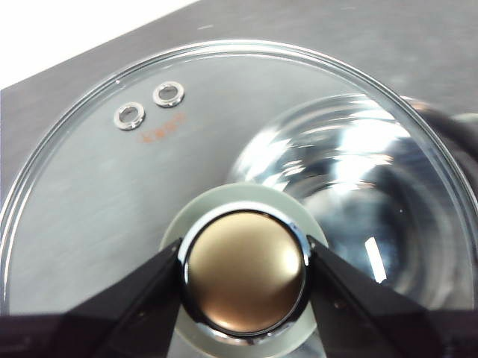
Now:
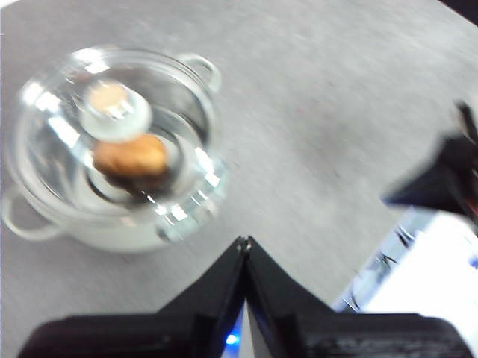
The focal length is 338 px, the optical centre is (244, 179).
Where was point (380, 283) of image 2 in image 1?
out of view
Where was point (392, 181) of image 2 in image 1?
out of view
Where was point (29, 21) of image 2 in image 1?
[237, 21]
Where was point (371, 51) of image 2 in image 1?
out of view
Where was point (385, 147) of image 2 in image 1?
out of view
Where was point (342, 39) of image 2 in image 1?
out of view
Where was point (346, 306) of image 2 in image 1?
out of view
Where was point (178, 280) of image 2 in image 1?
out of view
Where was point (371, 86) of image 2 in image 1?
out of view
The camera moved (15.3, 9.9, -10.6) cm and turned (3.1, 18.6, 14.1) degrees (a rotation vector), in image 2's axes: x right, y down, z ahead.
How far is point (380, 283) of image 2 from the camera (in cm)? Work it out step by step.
In image 1: out of view, so can't triangulate
Estimated depth ~ 49.5 cm
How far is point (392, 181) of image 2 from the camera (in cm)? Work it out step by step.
In image 1: out of view, so can't triangulate
Estimated depth ~ 56.7 cm
